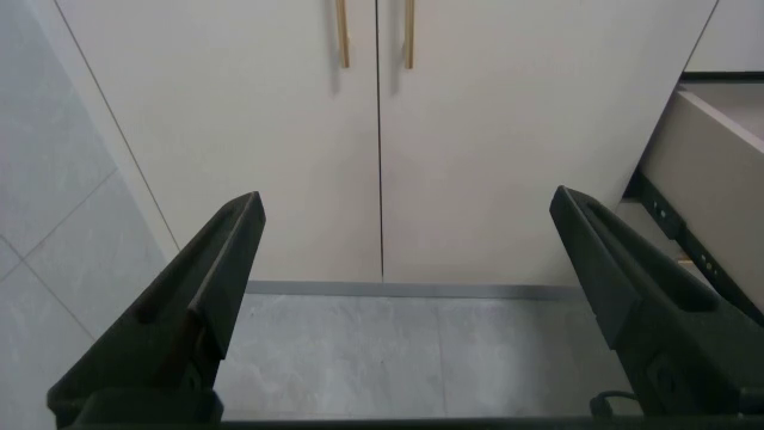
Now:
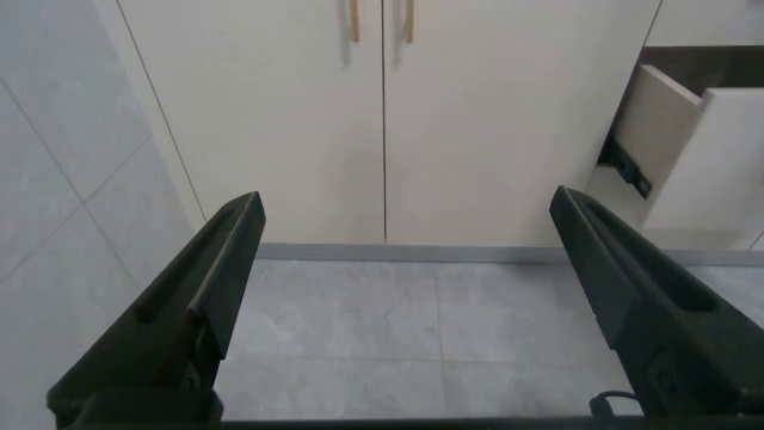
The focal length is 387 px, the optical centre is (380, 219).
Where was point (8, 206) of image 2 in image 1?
out of view
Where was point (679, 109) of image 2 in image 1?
[731, 149]
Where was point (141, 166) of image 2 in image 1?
[102, 206]
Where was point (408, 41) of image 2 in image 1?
[408, 66]
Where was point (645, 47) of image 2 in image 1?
[686, 70]
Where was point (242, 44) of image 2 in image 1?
[213, 69]
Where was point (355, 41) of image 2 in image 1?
[345, 66]
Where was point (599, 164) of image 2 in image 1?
[624, 199]
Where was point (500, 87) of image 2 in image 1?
[515, 117]
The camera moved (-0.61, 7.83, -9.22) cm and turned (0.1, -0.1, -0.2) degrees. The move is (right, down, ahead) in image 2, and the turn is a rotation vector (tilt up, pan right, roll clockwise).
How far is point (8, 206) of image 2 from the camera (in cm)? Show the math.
Same point in image 1: out of view, so can't triangulate
Estimated depth ≈ 47.0 cm
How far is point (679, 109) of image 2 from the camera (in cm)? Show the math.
Same point in image 1: (731, 149)
Lens distortion: too large to triangulate
Estimated depth ≈ 55.7 cm
